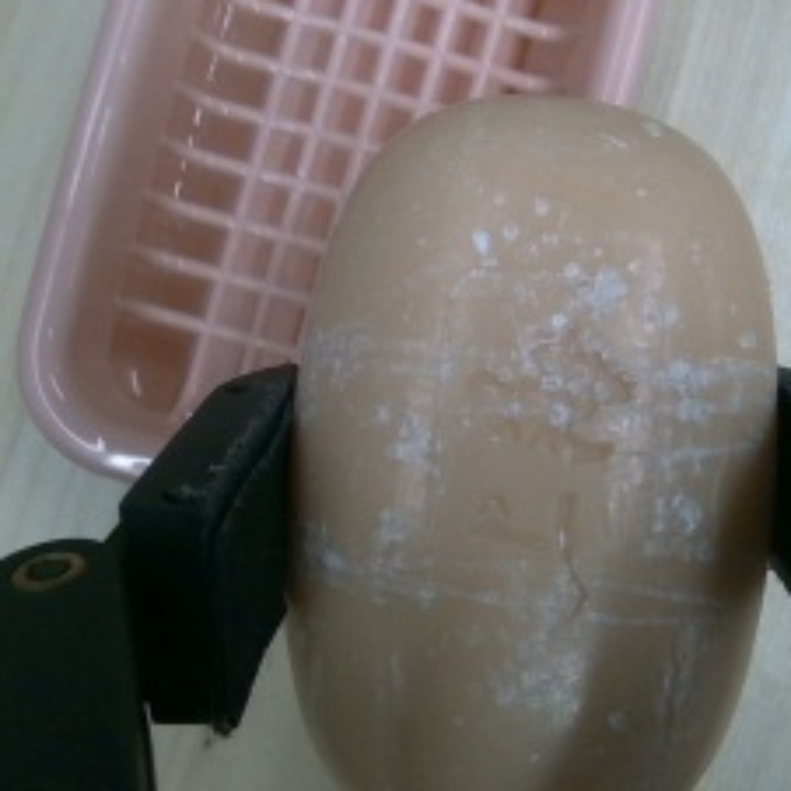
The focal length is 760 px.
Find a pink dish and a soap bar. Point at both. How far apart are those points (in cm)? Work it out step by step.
Pink dish: pixel (281, 54), depth ~ 14.5 cm
Soap bar: pixel (533, 411), depth ~ 7.3 cm
Gap in the image plane ~ 7.6 cm
Depth gap = 14.5 - 7.3 = 7.2 cm
Straight-line distance = sqrt(gap in the image plane**2 + depth gap**2) = sqrt(7.6**2 + 7.2**2) = 10.5 cm
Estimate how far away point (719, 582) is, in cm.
7.7
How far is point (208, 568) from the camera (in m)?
0.066
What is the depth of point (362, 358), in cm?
7.7
